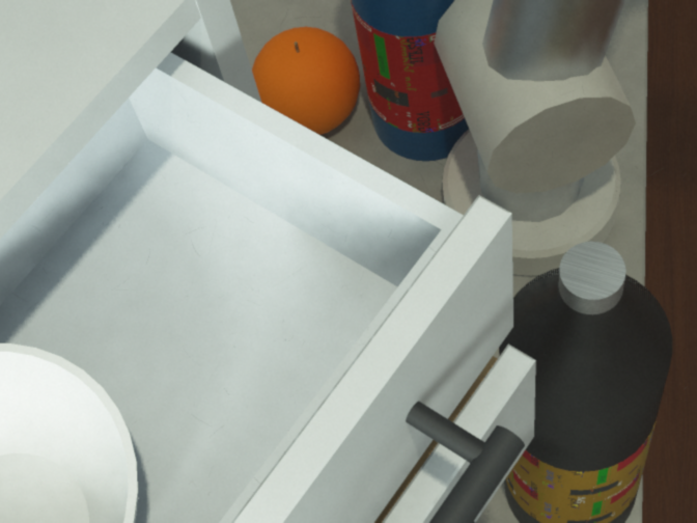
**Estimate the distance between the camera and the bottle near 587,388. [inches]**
24.5

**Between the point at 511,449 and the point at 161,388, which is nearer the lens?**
point at 511,449

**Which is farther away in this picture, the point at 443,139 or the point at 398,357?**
point at 443,139

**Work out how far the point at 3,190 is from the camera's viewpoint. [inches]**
15.6

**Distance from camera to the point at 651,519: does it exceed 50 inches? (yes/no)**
Yes

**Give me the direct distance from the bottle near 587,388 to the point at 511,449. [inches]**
9.4

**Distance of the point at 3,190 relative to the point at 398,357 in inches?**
5.2

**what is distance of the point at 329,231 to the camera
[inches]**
18.6

